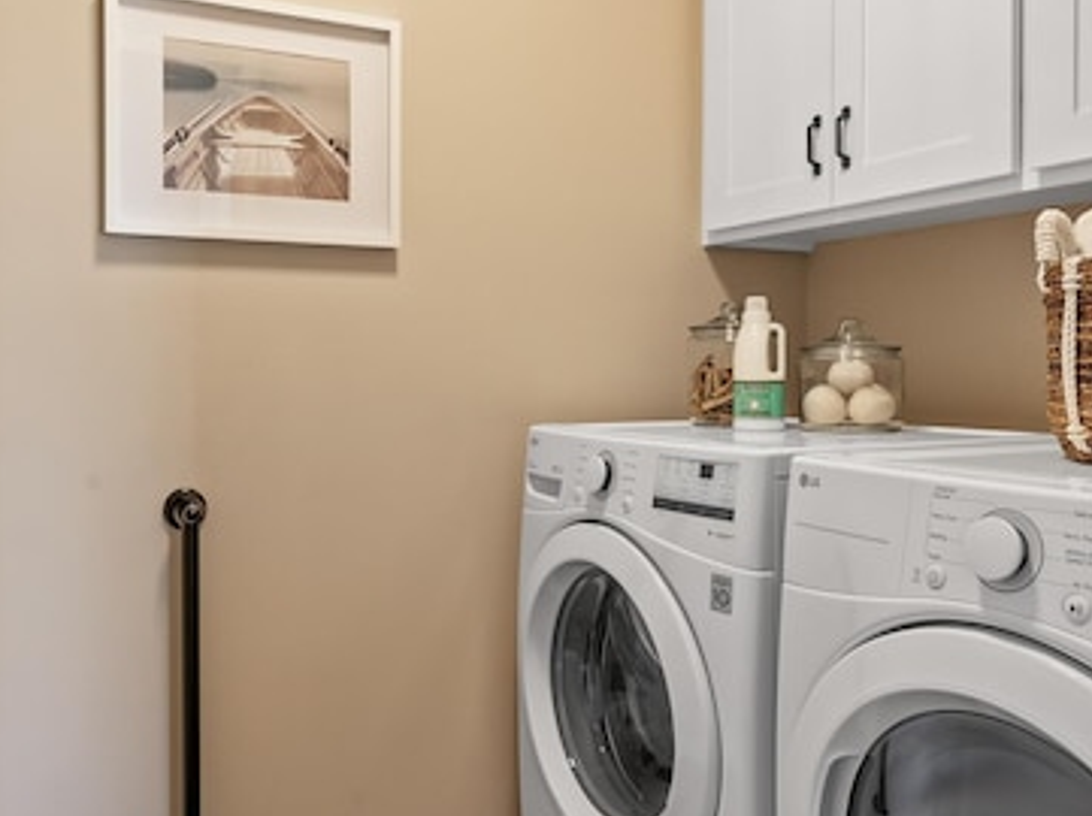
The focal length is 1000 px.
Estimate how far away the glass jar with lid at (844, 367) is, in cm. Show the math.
Edges: (850, 319), (850, 427)
True size ≈ 19.5 cm
Size in the image = 427 − 319 = 108 px
Depth = focal length × true size / size in the image = 1000 × 19.5 / 108 = 180.6 cm
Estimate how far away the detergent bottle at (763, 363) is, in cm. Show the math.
Edges: (760, 295), (760, 430)
True size ≈ 22.7 cm
Size in the image = 430 − 295 = 135 px
Depth = focal length × true size / size in the image = 1000 × 22.7 / 135 = 168.1 cm
